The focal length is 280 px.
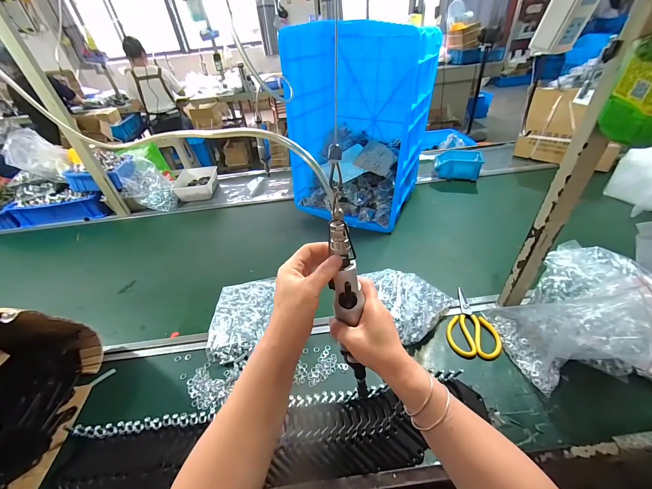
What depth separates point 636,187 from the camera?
901 millimetres

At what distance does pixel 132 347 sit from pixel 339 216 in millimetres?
637

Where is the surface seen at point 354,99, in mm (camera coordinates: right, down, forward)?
(106, -531, 1022)

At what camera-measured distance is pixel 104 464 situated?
0.47m

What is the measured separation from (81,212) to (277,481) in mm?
1256

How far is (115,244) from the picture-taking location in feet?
3.52

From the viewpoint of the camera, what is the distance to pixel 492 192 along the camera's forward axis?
1.08 meters

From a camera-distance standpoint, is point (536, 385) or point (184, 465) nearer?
point (184, 465)

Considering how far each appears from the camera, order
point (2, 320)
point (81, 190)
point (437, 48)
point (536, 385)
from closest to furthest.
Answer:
point (2, 320)
point (536, 385)
point (437, 48)
point (81, 190)

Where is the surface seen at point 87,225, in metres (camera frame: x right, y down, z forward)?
(-0.937, -0.076, 1.095)

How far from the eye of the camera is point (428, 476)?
43.3 cm

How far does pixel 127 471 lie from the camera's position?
0.46 m

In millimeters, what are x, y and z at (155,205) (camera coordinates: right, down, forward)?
(-693, -158, 1134)

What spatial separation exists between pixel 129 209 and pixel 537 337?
1.40m

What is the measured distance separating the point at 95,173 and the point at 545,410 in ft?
4.82

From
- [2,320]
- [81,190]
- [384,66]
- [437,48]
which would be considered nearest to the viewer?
[2,320]

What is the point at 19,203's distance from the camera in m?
1.10

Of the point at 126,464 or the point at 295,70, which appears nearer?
the point at 126,464

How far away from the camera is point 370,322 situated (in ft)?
1.13

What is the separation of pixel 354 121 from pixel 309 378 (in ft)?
2.94

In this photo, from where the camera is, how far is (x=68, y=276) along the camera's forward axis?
38.13 inches

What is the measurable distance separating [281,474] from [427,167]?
1.18 m

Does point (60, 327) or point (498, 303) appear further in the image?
point (498, 303)
